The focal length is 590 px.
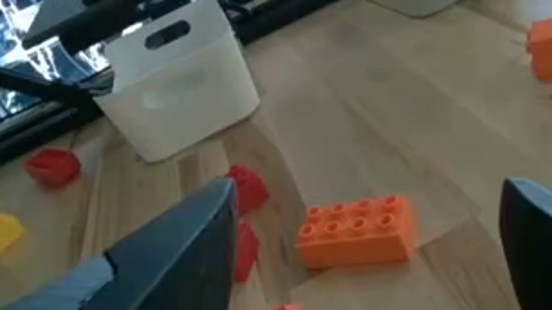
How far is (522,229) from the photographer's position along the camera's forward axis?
0.094 metres

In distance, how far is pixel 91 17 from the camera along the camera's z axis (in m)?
1.030

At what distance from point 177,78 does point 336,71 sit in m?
0.151

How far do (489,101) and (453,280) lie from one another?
0.164 m

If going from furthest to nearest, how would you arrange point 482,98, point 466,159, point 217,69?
point 217,69
point 482,98
point 466,159

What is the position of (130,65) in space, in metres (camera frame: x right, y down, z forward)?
(-0.162, -0.102, 0.665)

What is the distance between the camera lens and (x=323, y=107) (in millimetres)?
507

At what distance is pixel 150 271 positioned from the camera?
0.236 ft

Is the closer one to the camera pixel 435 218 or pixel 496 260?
pixel 496 260

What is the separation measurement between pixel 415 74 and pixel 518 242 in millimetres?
406

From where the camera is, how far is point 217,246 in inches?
3.63

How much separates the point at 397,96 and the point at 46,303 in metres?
0.427

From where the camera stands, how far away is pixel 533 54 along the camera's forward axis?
1.298 ft

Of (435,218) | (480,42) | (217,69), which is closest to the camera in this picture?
(435,218)

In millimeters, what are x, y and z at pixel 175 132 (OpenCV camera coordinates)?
(-91, -22, 545)

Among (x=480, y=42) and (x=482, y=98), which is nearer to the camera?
(x=482, y=98)

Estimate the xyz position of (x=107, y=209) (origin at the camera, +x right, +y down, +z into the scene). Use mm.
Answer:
(-145, 46, 522)

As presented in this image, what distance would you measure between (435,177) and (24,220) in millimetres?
401

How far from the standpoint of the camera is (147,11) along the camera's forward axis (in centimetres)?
72.0

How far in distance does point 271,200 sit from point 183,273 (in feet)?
1.132

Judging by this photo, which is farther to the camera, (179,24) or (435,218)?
(179,24)

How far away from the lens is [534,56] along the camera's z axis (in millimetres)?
395

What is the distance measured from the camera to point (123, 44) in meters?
0.677
